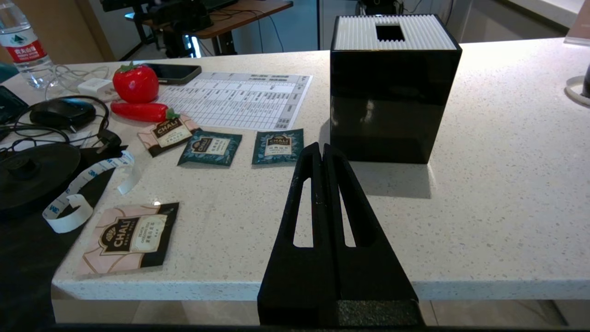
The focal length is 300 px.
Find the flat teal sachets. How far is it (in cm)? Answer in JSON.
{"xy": [277, 146], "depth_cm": 44.1}
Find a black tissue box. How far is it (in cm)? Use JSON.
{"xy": [394, 87], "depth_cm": 33.6}
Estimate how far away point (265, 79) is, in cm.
63.2
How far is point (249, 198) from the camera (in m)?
0.374
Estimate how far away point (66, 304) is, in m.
0.318
